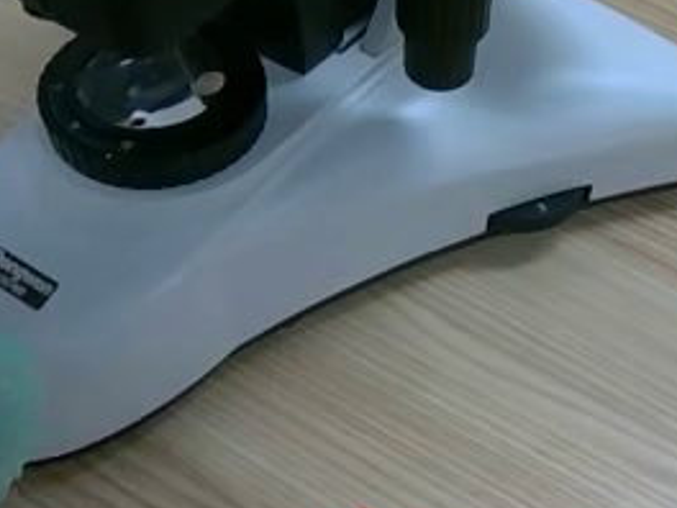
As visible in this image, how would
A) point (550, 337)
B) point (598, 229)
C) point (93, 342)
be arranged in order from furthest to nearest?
point (598, 229) > point (550, 337) > point (93, 342)

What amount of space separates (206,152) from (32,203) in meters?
0.055

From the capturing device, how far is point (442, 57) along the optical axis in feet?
1.043

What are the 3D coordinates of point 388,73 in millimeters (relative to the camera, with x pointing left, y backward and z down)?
(-17, -335, -58)

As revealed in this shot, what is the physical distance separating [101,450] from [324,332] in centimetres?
8.3

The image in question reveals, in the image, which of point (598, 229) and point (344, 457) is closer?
point (344, 457)

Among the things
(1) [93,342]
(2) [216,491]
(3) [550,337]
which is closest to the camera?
(1) [93,342]

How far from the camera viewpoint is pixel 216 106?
0.301 meters

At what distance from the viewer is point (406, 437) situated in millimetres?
326

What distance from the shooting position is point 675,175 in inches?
14.88

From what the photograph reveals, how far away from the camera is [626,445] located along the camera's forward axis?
0.320m

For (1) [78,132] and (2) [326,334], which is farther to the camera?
(2) [326,334]

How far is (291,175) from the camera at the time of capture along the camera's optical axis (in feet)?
1.012

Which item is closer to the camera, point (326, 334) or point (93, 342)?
point (93, 342)

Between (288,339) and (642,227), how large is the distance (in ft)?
0.467

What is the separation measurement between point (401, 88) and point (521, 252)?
8.1cm

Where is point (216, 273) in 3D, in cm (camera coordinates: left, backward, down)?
(3.4, -30.1, 0.6)

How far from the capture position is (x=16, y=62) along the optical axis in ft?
1.467

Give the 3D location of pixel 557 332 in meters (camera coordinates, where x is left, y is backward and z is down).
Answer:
(-0.078, -0.350, 0.028)

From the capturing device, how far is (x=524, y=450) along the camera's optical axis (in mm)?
321

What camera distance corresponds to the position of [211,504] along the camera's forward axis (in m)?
0.314

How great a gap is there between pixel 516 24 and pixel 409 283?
0.100 meters

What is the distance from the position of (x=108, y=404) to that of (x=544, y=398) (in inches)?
5.49
